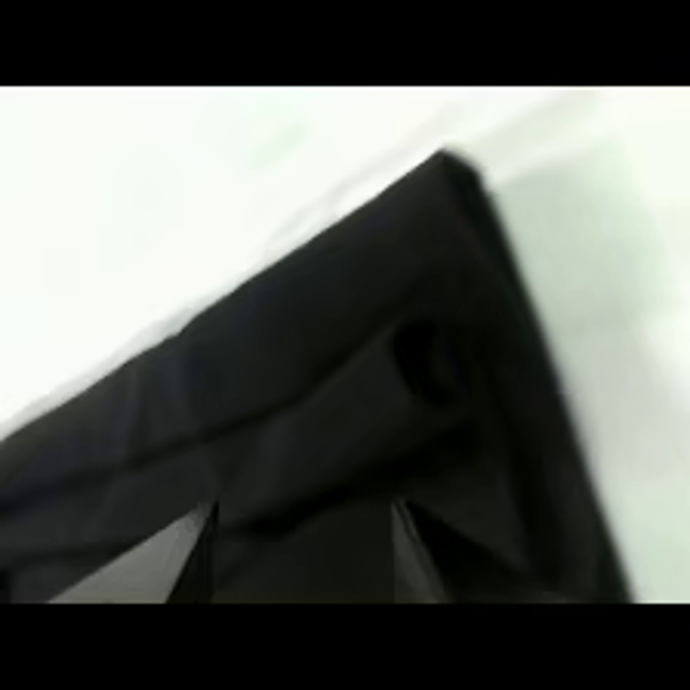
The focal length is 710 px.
Q: Find the distance between the surface at (x=312, y=460) and the camera. Answer in millimetres. No need to be exact.
A: About 228 millimeters.
Q: Which is the more faraway one, the surface at (x=552, y=522) or the surface at (x=112, y=121)?
A: The surface at (x=112, y=121) is farther.
Q: So how far is the surface at (x=552, y=522) from the surface at (x=506, y=478)? Answer in millimetres. No need to be exact.
A: I get 16 millimeters.
Q: What's the length of the vector from the surface at (x=312, y=460) to the surface at (x=112, y=121)? Answer in millimetres. No need to be exact.
A: About 160 millimeters apart.
